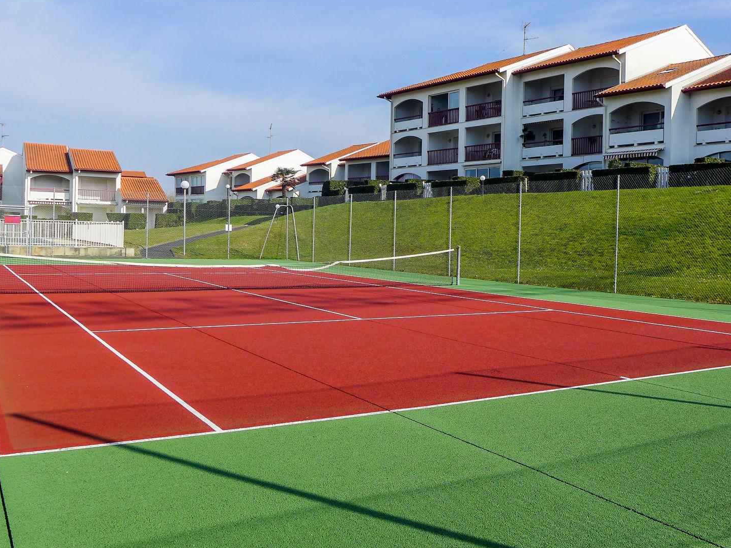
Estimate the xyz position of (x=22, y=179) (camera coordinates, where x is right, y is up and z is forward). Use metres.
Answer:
(-30.41, 8.43, 66.46)

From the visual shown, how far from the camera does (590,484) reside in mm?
4572

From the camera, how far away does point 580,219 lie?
2547 cm

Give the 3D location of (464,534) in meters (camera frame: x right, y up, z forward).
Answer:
(0.52, -1.36, 3.81)

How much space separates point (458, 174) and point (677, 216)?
946 inches

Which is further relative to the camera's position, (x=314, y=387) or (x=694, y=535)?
(x=314, y=387)

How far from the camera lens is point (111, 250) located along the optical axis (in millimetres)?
36499

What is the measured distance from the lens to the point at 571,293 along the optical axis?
63.1 ft

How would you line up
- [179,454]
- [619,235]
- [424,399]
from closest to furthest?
[179,454] < [424,399] < [619,235]

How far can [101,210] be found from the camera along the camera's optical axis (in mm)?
64669

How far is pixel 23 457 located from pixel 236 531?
6.97 ft

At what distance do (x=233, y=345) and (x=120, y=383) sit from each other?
8.48 feet

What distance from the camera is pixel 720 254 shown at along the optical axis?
789 inches

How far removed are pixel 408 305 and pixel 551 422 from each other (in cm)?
974

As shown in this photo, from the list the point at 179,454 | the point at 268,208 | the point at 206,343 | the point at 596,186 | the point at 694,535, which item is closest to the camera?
the point at 694,535

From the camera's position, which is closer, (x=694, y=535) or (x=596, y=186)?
(x=694, y=535)

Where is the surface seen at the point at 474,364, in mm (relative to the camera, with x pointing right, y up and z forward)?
(1337, -1100, 8846)

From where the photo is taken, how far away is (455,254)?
26773 millimetres

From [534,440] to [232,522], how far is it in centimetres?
255

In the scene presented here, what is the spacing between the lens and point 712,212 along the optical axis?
2219 centimetres

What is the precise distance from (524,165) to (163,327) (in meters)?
33.7

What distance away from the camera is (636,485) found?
4542mm
